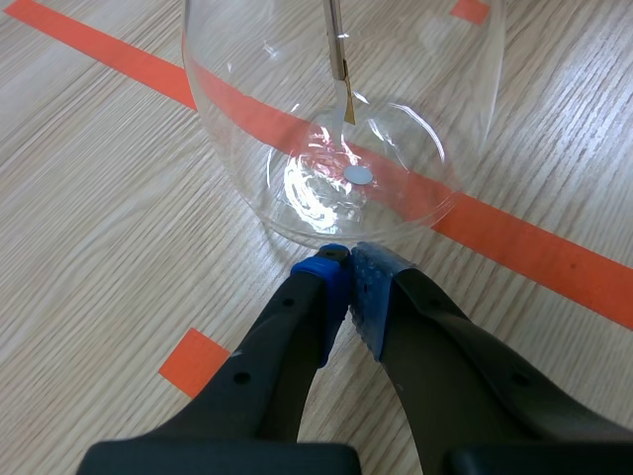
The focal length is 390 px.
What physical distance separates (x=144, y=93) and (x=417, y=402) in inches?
8.48

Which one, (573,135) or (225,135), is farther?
(225,135)

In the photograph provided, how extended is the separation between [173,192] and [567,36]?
196 mm

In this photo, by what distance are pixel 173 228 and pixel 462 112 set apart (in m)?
0.137

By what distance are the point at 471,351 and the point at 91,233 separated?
0.174m

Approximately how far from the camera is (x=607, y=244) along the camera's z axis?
0.132 m

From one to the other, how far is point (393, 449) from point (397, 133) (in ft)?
0.406

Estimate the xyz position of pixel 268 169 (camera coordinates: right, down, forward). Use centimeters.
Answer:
(-2.3, -3.4, 17.3)

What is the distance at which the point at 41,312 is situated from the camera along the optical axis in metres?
0.165

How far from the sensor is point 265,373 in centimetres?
6.8

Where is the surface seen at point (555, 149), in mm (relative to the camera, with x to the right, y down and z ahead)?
(93, -38, 152)

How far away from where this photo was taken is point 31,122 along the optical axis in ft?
0.746

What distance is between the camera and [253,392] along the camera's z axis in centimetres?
6.4

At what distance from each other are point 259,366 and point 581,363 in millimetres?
104

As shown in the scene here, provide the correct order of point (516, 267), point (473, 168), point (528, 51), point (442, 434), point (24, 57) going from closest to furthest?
point (442, 434)
point (516, 267)
point (473, 168)
point (528, 51)
point (24, 57)

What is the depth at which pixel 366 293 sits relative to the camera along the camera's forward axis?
0.111 meters

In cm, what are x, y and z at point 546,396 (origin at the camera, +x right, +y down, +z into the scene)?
(3.6, 2.4, 6.2)

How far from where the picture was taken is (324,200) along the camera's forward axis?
15.9cm

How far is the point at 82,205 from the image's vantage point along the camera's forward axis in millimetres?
189

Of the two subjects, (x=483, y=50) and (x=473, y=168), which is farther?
(x=483, y=50)

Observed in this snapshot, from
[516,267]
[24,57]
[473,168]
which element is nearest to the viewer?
[516,267]

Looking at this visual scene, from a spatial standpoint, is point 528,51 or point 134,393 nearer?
point 134,393

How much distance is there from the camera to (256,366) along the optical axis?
0.228 ft
